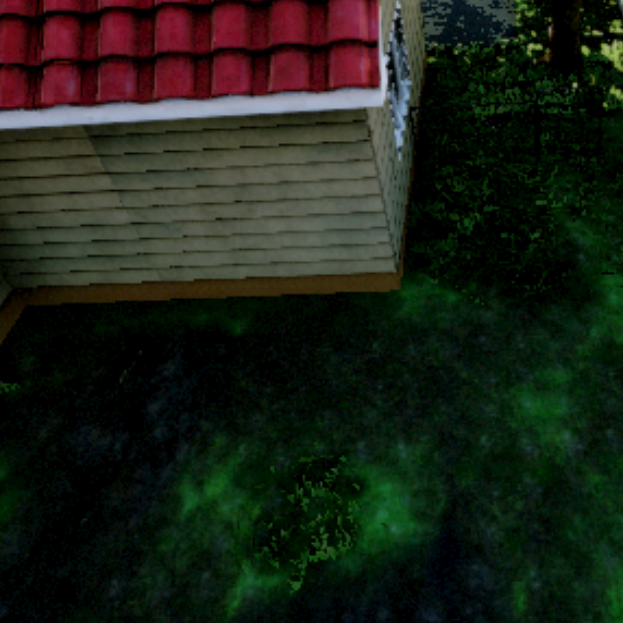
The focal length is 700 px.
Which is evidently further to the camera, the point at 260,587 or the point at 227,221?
the point at 227,221

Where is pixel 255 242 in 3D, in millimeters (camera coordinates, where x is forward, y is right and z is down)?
(8664, -612, -863)

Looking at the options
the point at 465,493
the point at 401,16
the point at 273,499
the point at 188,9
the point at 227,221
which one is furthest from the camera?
the point at 401,16

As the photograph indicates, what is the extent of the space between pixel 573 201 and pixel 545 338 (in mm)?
2544

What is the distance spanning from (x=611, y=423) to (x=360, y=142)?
12.7 feet

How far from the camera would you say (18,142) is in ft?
26.6

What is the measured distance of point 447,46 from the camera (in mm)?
12751

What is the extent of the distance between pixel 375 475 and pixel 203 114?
3.94 metres

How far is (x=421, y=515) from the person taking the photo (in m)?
6.98

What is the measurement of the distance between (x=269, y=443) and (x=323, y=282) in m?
2.11

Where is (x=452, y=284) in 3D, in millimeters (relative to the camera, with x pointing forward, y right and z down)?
(8747, 1798, -349)

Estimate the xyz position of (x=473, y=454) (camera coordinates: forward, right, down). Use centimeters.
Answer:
(719, 167, 141)

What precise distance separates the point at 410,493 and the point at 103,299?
5012mm

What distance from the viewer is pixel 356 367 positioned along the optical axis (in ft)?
27.3

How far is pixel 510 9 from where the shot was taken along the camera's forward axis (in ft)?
43.8

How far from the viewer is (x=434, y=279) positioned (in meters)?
8.89

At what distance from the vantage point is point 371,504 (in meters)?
7.20

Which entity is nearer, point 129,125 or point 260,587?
point 260,587

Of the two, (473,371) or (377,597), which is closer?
(377,597)

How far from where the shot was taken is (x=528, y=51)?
11902 mm

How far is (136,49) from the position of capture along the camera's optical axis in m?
6.71

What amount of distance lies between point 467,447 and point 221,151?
4.05m

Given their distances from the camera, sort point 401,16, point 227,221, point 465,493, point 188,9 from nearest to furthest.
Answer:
1. point 188,9
2. point 465,493
3. point 227,221
4. point 401,16
